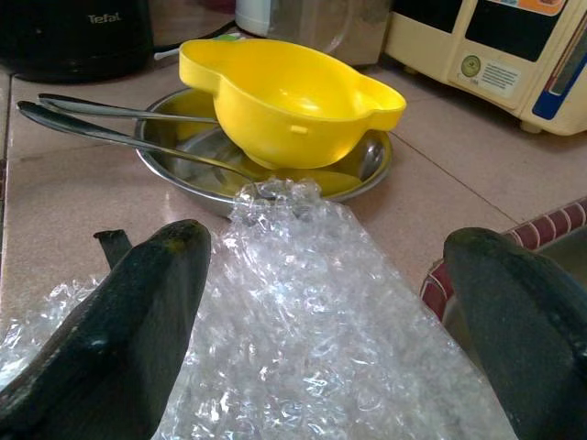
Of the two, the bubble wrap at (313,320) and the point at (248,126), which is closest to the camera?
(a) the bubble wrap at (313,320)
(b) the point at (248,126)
(a)
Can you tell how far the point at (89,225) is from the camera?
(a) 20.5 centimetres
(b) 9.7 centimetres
(a)
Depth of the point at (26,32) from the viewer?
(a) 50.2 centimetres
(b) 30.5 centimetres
(b)
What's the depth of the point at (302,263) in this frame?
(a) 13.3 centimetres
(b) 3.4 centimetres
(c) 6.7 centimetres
(a)
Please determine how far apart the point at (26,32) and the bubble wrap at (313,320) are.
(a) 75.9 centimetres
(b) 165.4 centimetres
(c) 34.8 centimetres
(c)
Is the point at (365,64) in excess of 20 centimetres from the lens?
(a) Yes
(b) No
(a)
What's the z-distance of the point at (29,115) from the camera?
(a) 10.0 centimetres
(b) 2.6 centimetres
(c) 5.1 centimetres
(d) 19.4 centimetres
(d)
